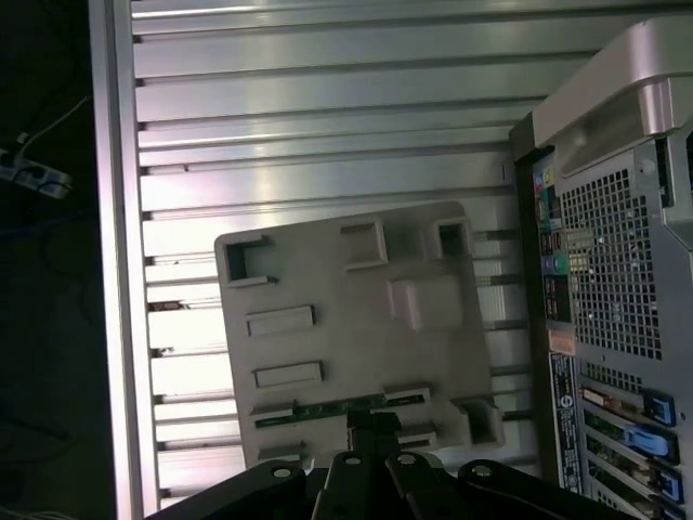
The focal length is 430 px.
The camera is separated from the flat grey plastic tray @ 348,271 by 364 mm.
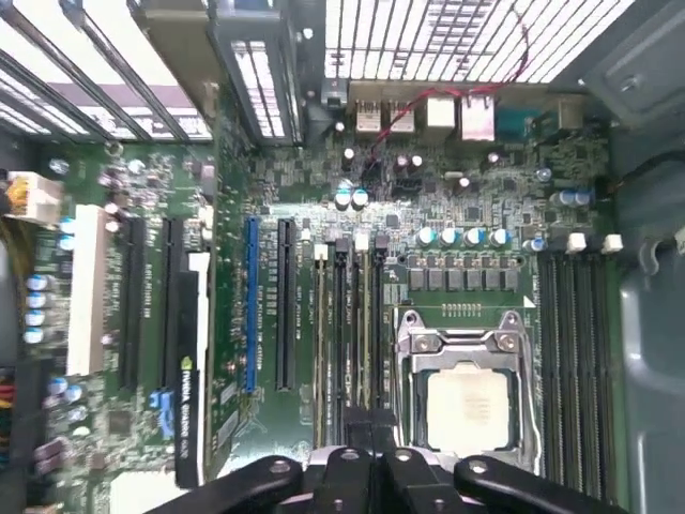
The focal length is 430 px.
The camera is separated from pixel 607,441 by 226 mm.
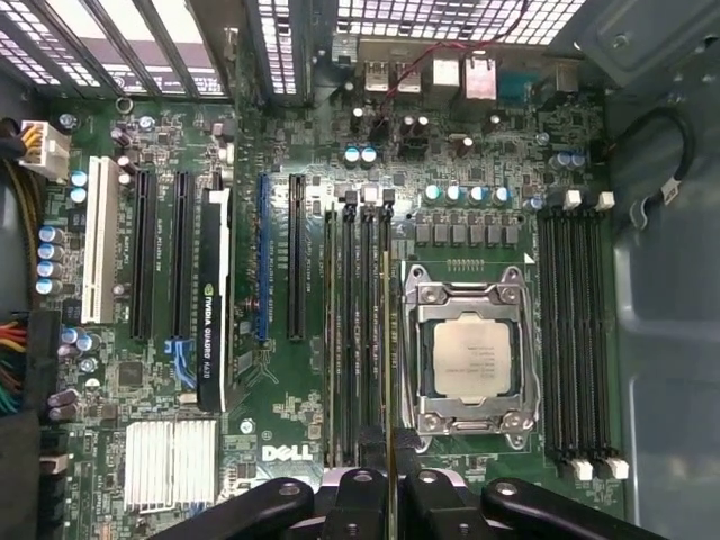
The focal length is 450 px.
The camera is separated from the CPU socket @ 473,354 by 243 mm.
